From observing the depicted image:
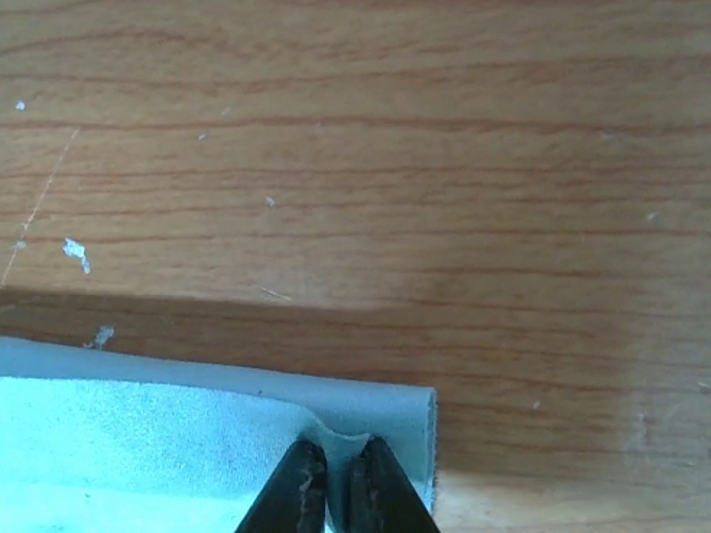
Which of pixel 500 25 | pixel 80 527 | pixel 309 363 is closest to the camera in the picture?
pixel 500 25

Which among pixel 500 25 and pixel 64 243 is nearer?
pixel 500 25

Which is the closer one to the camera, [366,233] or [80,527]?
[366,233]

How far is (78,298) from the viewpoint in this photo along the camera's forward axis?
110 mm

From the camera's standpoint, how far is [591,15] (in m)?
0.078

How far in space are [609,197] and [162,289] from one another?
7.8 centimetres

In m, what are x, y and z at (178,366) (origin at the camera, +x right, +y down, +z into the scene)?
(-0.034, 0.019, 0.107)

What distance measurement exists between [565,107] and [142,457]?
0.321ft

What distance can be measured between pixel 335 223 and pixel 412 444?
0.039 m

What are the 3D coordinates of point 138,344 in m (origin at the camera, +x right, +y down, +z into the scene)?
(-0.043, 0.015, 0.110)

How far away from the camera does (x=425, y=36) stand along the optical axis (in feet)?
0.275

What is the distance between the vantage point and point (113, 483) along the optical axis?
0.373 feet

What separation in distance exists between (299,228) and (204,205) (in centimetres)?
1.8

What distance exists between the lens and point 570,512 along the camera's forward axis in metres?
0.097

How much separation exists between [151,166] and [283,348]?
0.040 m

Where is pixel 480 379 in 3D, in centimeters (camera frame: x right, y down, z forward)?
(2.1, 1.9, 9.5)

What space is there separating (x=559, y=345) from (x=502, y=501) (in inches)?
1.22

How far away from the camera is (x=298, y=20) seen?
0.286 ft

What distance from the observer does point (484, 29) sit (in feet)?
0.268

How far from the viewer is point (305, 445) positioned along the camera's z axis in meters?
0.089

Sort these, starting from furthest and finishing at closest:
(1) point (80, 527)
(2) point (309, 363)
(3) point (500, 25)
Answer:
(1) point (80, 527) → (2) point (309, 363) → (3) point (500, 25)

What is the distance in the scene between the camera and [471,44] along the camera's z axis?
8.3 centimetres

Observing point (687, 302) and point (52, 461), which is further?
point (52, 461)
